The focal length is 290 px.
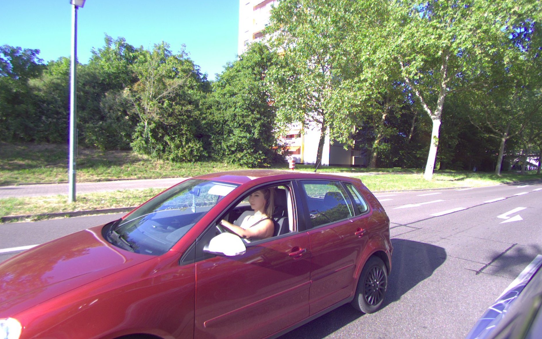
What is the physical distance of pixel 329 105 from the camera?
21400mm

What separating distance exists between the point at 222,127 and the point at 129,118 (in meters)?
6.57

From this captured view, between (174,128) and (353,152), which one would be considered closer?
(174,128)

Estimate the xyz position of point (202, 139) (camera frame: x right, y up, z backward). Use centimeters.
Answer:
(-536, 228, -2222)

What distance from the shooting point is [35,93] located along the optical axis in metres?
18.0

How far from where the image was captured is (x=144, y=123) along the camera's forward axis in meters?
19.3

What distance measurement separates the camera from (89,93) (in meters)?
19.9

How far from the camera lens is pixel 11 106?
16790mm

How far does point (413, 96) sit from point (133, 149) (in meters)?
25.0

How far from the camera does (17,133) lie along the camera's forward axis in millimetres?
17003

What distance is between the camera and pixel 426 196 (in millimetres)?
14456

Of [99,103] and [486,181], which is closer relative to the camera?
[99,103]

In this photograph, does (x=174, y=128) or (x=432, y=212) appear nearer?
(x=432, y=212)

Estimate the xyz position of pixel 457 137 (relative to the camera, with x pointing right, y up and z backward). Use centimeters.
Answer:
(2680, 441, -4149)

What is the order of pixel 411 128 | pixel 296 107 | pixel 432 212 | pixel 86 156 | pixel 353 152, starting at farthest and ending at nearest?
pixel 353 152
pixel 411 128
pixel 296 107
pixel 86 156
pixel 432 212

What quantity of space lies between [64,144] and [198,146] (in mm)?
8336

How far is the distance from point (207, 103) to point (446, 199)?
17.4 metres

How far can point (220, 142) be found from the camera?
21985 millimetres

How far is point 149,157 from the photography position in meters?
18.8

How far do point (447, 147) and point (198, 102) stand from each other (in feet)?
129

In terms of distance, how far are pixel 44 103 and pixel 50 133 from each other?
1822 mm

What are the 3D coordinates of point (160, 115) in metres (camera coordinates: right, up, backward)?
(-6.92, 3.27, -17.84)

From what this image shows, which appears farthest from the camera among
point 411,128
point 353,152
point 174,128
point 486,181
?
point 353,152
